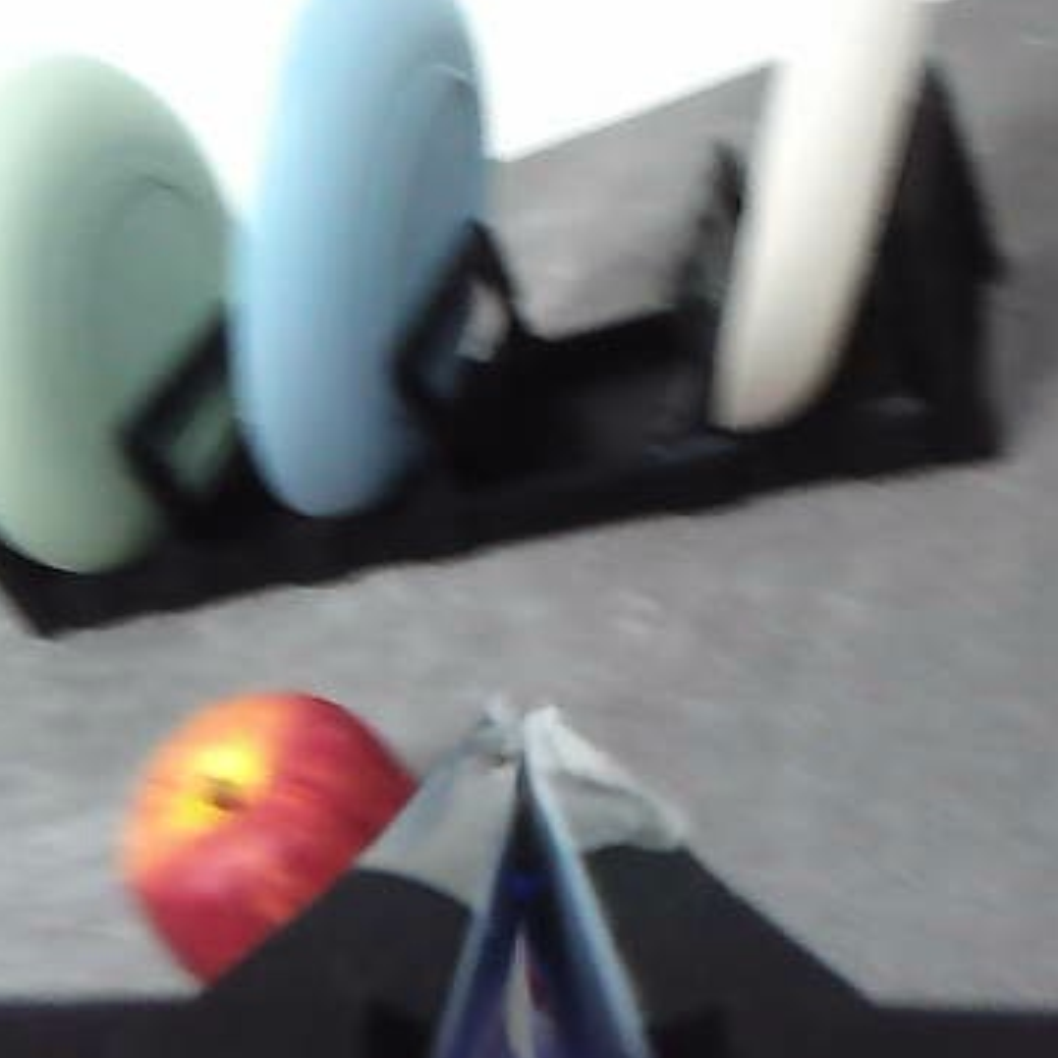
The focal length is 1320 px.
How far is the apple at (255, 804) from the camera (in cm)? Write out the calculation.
Physical size ≈ 6.3 cm
Edges: (146, 914), (346, 714)
Size in the image = √((346 − 146)² + (914 − 714)²) = 283 px
Depth = focal length × physical size ÷ size in the image = 1320 × 6.3 ÷ 283 = 29.4 cm
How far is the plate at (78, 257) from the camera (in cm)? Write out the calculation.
Physical size ≈ 18.9 cm
Edges: (49, 565), (99, 63)
Size in the image = √((99 − 49)² + (565 − 63)²) = 504 px
Depth = focal length × physical size ÷ size in the image = 1320 × 18.9 ÷ 504 = 49.5 cm
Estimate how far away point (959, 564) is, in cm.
35.9
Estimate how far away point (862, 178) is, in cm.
32.2
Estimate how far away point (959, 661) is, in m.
0.33
